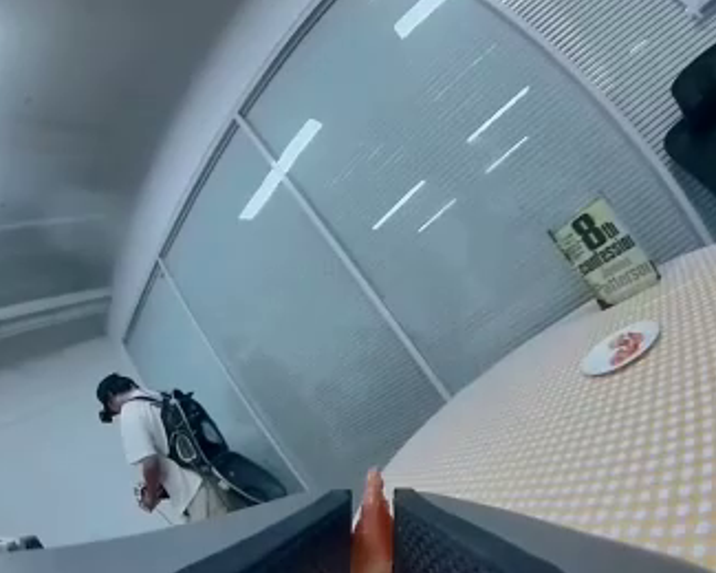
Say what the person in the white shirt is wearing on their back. A dark backpack
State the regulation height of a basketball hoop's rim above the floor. A regulation basketball rim is 10 feet, or about 3.05 metres, above the floor.
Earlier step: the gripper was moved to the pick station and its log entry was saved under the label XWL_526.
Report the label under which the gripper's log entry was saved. The log entry was saved under the label XWL_526.
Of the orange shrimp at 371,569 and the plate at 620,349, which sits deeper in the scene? The plate
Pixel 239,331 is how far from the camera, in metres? 1.77 m
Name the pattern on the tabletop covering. A small check pattern
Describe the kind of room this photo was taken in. An indoor room with glass partitions
